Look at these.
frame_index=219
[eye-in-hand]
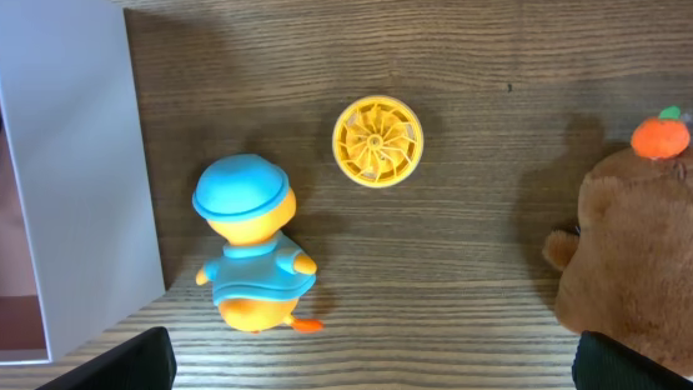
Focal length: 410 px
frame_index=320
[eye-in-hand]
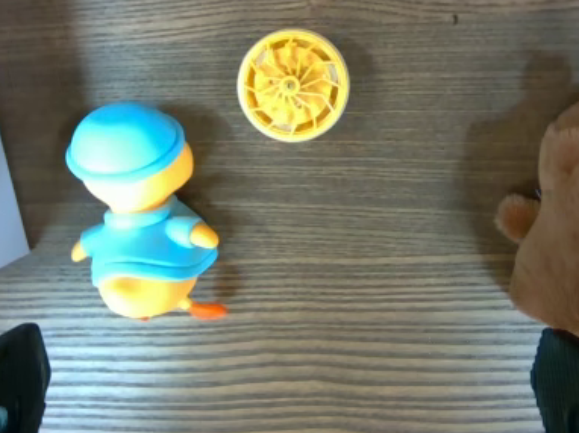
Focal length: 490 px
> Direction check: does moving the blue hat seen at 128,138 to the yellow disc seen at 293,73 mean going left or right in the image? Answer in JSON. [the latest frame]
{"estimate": "right"}
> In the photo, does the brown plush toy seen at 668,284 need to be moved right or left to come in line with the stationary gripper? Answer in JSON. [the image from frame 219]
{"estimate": "left"}
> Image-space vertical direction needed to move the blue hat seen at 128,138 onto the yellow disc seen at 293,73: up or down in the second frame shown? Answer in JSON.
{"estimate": "up"}
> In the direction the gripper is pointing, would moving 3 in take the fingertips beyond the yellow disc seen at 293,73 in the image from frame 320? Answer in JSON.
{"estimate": false}
